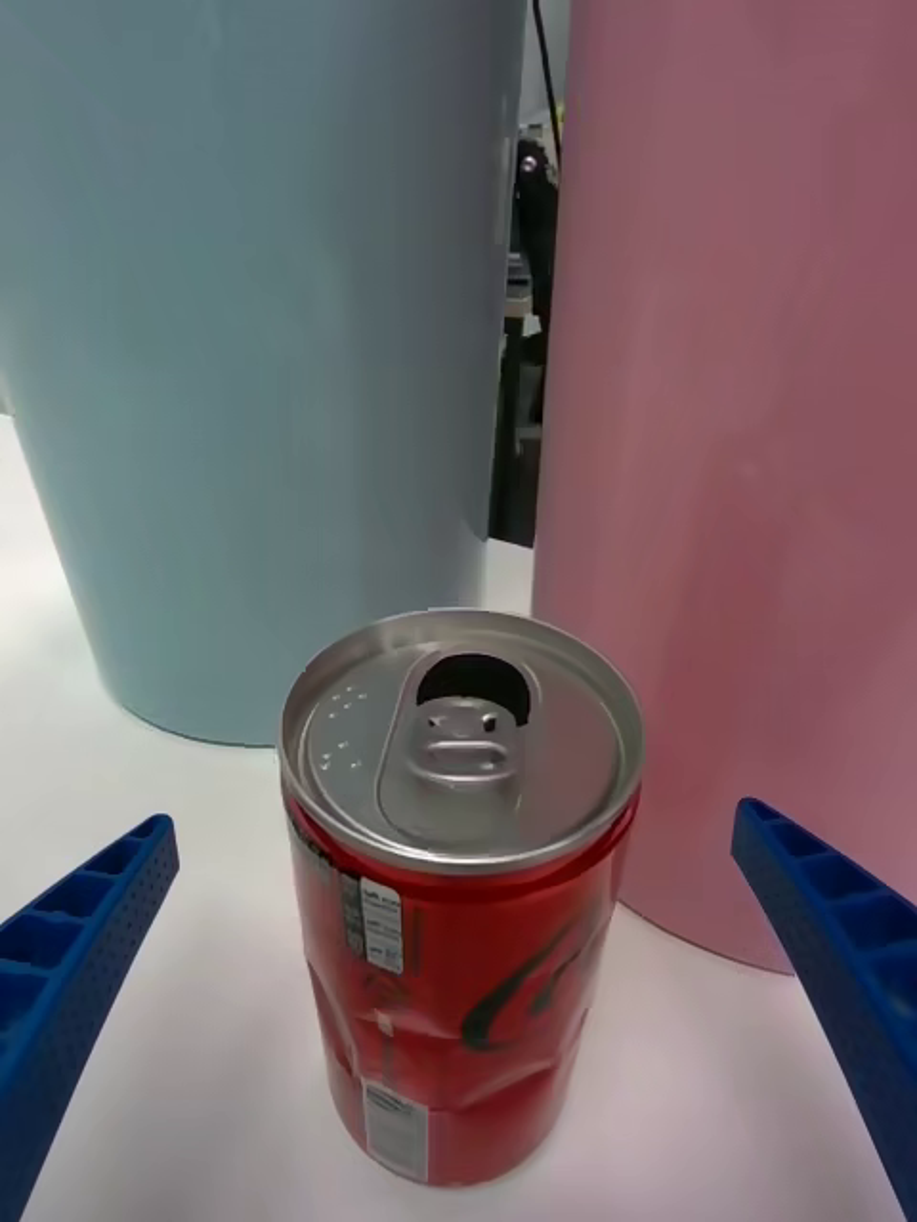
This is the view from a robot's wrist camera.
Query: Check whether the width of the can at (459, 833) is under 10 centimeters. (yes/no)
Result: yes
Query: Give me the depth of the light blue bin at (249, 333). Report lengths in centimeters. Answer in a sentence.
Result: The camera sees the light blue bin at (249, 333) at a depth of 16.7 centimeters.
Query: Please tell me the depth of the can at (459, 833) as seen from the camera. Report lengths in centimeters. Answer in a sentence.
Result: Relative to the camera, the can at (459, 833) sits at a depth of 9.0 centimeters.
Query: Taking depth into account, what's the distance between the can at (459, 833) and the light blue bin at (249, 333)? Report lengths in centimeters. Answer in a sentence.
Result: The actual distance between the can at (459, 833) and the light blue bin at (249, 333) is close to 12.7 centimeters.
